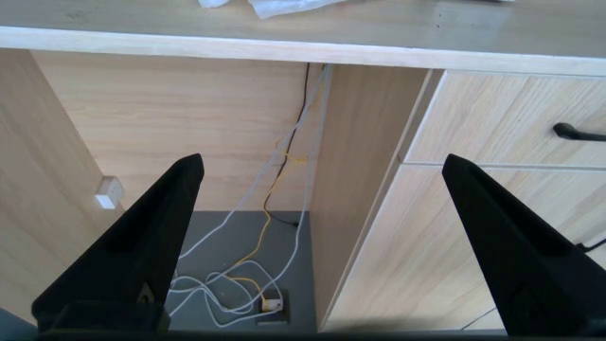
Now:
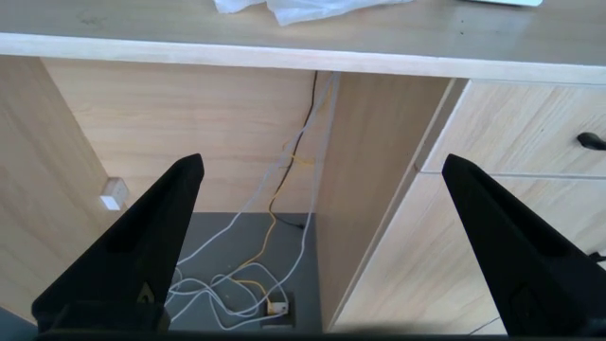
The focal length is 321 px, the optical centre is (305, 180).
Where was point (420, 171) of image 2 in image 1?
[403, 163]
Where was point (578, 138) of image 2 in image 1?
[554, 129]
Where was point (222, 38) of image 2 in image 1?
[203, 30]
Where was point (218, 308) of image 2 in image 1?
[213, 305]
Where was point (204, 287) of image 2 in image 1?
[199, 285]
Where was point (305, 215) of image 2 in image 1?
[299, 213]
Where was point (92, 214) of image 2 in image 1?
[87, 213]
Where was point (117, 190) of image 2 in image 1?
[112, 189]
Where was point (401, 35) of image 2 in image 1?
[379, 28]
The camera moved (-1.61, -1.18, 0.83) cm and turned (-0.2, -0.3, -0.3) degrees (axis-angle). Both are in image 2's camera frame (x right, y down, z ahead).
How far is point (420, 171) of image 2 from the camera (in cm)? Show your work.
In image 1: (403, 163)
Lens distortion: small
With the camera's turn undone = (403, 163) rotated by (0.2, 0.3, 0.3) degrees = (405, 162)
Disparity in x = 405 - 420 = -15 px
Pixels from centre = 405 - 305 = 100 px
Depth = (focal length · move right - pixels from centre · move ahead) / disparity = (321 · (-1.61) - 100 · 0.83) / (-15) = (-516.81 - 83) / (-15) = -599.81 / (-15) = 40.0 cm
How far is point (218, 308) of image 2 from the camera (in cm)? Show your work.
In image 1: (213, 305)
Lens distortion: small
With the camera's turn undone = (213, 305) rotated by (0.2, 0.3, 0.3) degrees = (214, 303)
Disparity in y = 303 - 308 = -5 px, too small to triangulate
Depth by eye ≈ 105.4 cm
